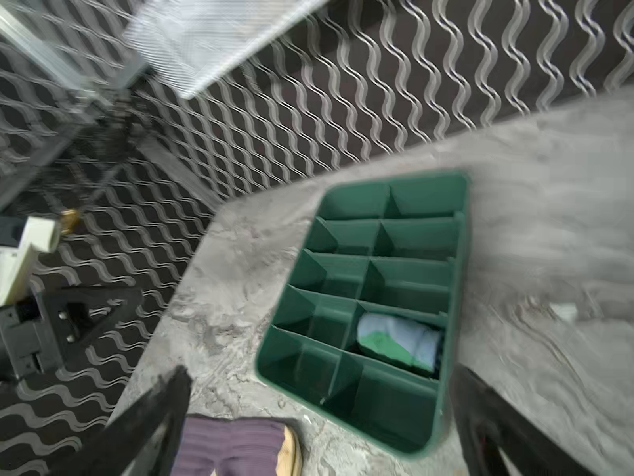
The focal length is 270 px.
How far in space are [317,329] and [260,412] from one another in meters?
0.14

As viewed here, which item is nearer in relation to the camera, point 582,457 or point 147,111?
point 582,457

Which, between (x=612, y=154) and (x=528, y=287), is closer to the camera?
(x=528, y=287)

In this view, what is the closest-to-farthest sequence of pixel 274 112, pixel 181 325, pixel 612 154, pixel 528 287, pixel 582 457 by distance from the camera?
pixel 582 457
pixel 528 287
pixel 612 154
pixel 274 112
pixel 181 325

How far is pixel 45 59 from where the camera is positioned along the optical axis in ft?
1.99

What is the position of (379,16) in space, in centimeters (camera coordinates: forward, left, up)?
(41.3, -9.9, 32.7)

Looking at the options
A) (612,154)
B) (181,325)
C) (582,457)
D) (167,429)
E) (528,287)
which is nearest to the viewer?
(167,429)

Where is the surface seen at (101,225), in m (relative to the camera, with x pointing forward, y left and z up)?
(0.681, 0.543, 0.031)

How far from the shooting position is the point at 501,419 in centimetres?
7.2

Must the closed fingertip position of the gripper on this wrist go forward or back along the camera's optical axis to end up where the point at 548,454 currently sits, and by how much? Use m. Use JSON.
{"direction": "back", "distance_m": 0.035}

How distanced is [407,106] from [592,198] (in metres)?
0.32

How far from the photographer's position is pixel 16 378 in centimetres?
23.4

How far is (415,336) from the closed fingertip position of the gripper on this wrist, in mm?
217

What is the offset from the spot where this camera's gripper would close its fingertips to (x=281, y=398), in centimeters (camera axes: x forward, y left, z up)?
(31.2, 5.4, -17.6)

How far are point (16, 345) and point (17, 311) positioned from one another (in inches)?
1.04

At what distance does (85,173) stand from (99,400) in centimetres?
51.2

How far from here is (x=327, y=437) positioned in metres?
0.34

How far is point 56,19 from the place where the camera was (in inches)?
21.85

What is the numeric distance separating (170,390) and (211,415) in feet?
1.52

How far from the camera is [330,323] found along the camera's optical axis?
16.73 inches

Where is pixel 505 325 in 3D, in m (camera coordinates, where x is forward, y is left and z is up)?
(0.297, -0.211, -0.091)

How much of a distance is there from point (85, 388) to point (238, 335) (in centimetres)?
41.5

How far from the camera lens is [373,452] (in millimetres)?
307

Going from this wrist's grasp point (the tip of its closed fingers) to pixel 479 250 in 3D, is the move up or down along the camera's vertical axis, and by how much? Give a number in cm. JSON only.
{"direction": "up", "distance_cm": 3.4}

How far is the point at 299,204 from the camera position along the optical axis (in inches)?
25.42

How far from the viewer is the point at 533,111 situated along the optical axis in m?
0.42

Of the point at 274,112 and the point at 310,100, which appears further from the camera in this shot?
the point at 274,112
